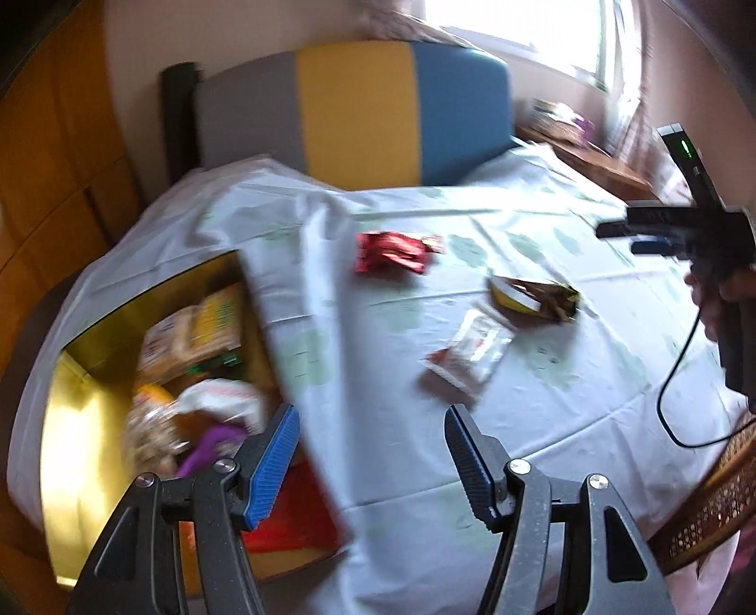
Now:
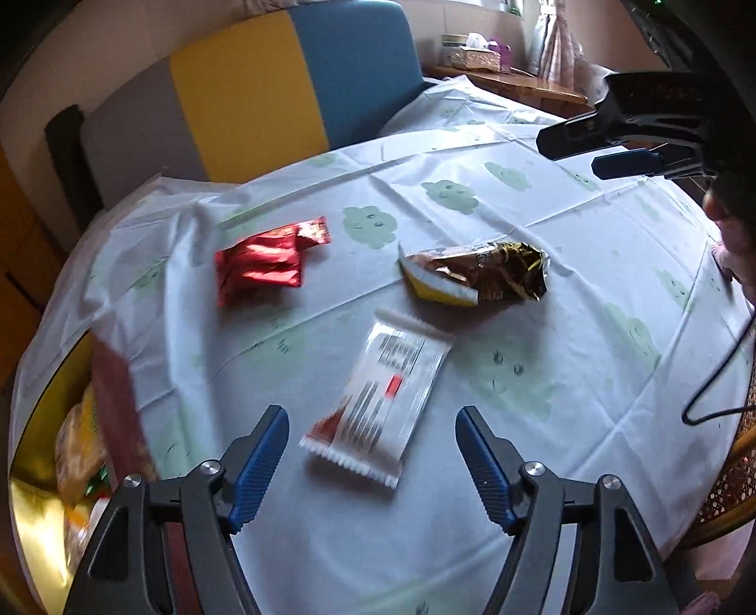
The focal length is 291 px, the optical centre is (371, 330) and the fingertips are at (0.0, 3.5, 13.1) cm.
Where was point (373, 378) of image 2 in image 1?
[469, 336]
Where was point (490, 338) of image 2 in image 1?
[539, 338]
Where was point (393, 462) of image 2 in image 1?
[477, 384]
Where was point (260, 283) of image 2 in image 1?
[394, 264]
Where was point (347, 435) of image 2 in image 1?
[451, 362]
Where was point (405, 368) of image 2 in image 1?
[488, 337]
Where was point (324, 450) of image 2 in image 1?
[435, 368]
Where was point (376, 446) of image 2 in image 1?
[468, 372]
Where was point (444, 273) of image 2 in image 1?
[521, 288]
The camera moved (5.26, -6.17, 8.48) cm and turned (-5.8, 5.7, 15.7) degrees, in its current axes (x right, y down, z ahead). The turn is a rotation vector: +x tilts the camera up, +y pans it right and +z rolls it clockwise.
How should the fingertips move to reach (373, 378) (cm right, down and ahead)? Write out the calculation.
Same point in image 1: (469, 336)
Lens distortion: small
Without the rotation = (469, 336) rotated by (5.8, -5.7, -15.7) degrees = (433, 285)
Disparity in y = 285 − 378 = -93 px
Pixels from centre = 285 − 330 = -45 px
Depth = (focal length × move down − pixels from centre × move ahead) ÷ disparity = (291 × (-6.17) − (-45) × 8.48) ÷ (-93) = (-1795.47 − (-381.6)) ÷ (-93) = -1413.87 ÷ (-93) = 15.2 cm
Right of the camera = (x − centre x) × depth ÷ focal length = (373 − 371) × 15.2 ÷ 291 = 0.1 cm
Down from the camera = (y − centre y) × depth ÷ focal length = (378 − 330) × 15.2 ÷ 291 = 2.5 cm
Offset = (right, down, depth) − fingertips = (0.1, 2.5, 15.2) − (0.0, 3.5, 13.1) = (0.1, -1.0, 2.1) cm
Is that point where the fingertips would close? no
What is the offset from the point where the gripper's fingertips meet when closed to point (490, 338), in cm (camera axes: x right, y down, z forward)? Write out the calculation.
Same point in image 1: (539, 338)
Lens distortion: too large to triangulate
Depth ≈ 16.9 cm
Right of the camera ≈ 7.4 cm
Down from the camera ≈ 0.5 cm
Offset = (right, down, depth) − fingertips = (7.4, 0.5, 16.9) − (0.0, 3.5, 13.1) = (7.4, -3.0, 3.8) cm
Is that point where the fingertips would close? no
